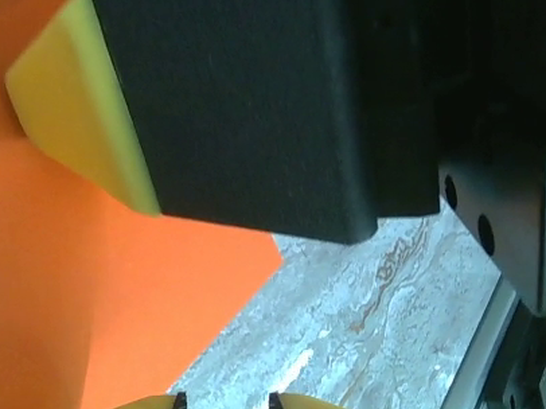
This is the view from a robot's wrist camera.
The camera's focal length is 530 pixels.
[request] Compute the depth of the spot at pixel (x=113, y=117) in camera coordinates.
1: 38 mm
2: 19 mm
3: 78 mm
4: 160 mm
[reply] 3
[request] The spot at pixel (x=264, y=381) vs the spot at pixel (x=276, y=221): is the first one farther from the camera?
1: Yes
2: No
[reply] 1
[request] So how far away from us is the spot at pixel (x=381, y=234) in this picture?
1: 117 mm
2: 216 mm
[reply] 2
[request] Is the spot at pixel (x=241, y=374) set back farther from the camera than the spot at pixel (x=160, y=224)?
1: Yes
2: No
[reply] 1
[request] What distance separates the spot at pixel (x=236, y=377) from the spot at pixel (x=381, y=234)?
1: 38 mm
2: 24 mm
3: 59 mm
4: 93 mm
[reply] 4
[request] Where along the depth axis is the spot at pixel (x=236, y=377), counting from the camera?
1: 73 mm
2: 105 mm
3: 51 mm
4: 150 mm
[reply] 4
[request] Now find how far the spot at pixel (x=241, y=374) is from the spot at pixel (x=160, y=224).
1: 53 mm
2: 20 mm
3: 33 mm
[reply] 1
